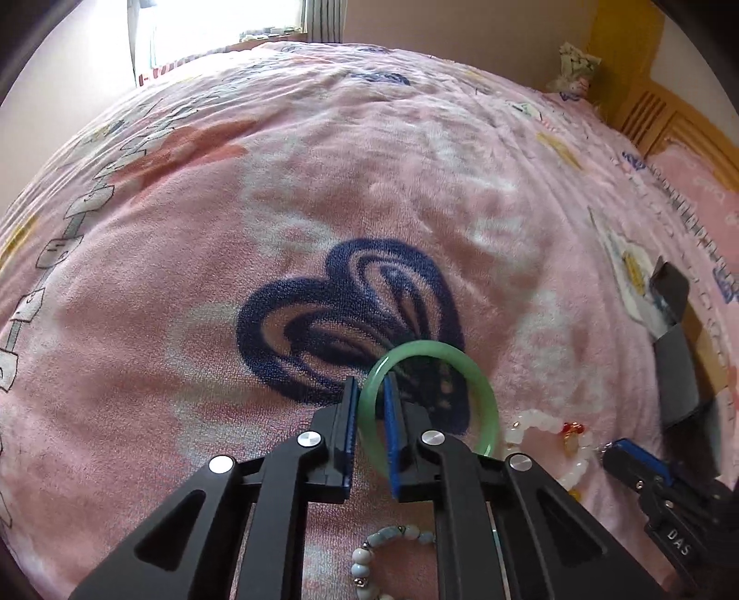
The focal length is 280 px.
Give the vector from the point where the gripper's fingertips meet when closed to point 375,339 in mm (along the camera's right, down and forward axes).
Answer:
(4, -24, 9)

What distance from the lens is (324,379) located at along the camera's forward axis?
0.418 ft

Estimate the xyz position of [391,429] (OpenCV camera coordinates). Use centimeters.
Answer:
(0.8, 3.5, 8.4)

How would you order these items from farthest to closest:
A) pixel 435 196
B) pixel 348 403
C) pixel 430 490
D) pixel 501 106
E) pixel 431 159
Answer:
1. pixel 501 106
2. pixel 431 159
3. pixel 435 196
4. pixel 348 403
5. pixel 430 490

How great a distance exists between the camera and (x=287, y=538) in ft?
0.15

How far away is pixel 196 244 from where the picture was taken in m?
0.15

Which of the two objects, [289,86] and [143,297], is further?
[289,86]

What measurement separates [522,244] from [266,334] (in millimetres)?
183

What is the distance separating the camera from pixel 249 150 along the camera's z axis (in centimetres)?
20.4

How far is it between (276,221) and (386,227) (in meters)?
0.07

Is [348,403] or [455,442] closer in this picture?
[455,442]

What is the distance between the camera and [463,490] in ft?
0.19

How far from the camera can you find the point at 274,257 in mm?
150

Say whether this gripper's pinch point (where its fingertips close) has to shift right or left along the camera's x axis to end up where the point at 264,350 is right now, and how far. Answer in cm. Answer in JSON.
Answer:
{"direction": "left", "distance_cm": 4.8}

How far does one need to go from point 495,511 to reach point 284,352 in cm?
10.9

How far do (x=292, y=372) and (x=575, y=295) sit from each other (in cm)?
19.6

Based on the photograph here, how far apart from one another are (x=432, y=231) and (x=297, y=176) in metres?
0.11

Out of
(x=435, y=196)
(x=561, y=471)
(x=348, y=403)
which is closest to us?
(x=348, y=403)

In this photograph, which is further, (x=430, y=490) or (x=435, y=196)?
(x=435, y=196)

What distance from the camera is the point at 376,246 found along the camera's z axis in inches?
6.47

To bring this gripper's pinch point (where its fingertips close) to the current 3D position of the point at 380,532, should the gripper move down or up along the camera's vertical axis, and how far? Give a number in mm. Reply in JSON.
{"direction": "down", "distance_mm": 58}

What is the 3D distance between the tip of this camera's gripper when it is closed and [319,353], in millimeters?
29

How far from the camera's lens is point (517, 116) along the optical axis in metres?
0.41

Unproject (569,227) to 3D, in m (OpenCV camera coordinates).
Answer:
(0.188, -0.084, 0.206)

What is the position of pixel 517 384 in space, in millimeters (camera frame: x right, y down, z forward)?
(85, 38, 142)

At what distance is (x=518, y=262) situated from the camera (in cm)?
17.6

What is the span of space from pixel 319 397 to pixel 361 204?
0.417ft
